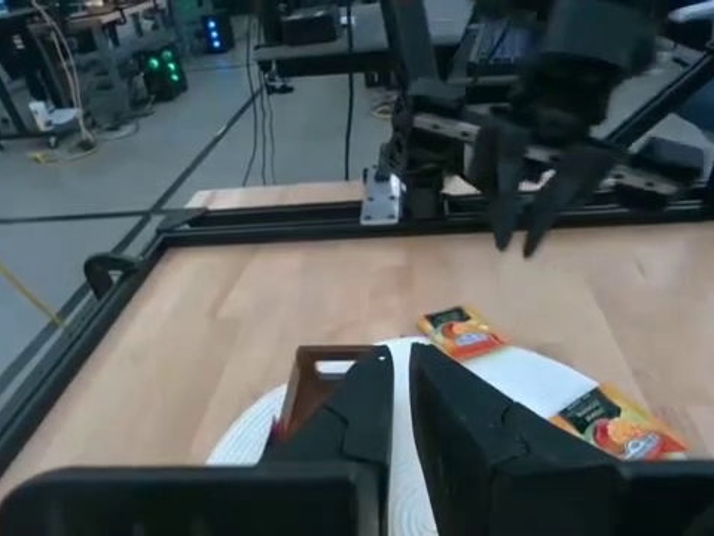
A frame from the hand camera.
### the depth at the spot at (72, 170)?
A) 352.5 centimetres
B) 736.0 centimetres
A)

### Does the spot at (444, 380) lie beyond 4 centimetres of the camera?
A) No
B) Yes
B)

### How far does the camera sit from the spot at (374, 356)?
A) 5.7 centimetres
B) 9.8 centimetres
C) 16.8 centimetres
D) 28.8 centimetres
B)

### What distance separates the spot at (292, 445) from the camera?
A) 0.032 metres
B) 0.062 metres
B)

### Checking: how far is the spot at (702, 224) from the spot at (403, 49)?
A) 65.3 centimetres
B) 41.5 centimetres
B)

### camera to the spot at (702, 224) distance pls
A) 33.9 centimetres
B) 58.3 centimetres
B)

